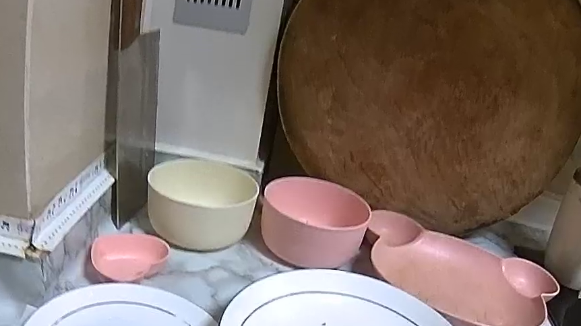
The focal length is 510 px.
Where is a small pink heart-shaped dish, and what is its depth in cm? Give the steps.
Pixel: (129, 255)
Endpoints: (89, 257), (168, 257)
Size in the image = 168 - 89 = 79 px
Physical size ~ 7.2 cm
Depth = focal length * physical size / size in the image = 510 * 7.2 / 79 = 46.5 cm
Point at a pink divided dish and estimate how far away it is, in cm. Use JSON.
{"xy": [466, 281], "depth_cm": 52.7}
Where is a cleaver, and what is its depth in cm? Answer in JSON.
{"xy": [133, 129], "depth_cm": 50.2}
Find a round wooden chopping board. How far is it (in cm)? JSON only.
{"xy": [435, 75], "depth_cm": 50.2}
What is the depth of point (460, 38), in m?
0.478
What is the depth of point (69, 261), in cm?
42.7
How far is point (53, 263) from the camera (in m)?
0.389
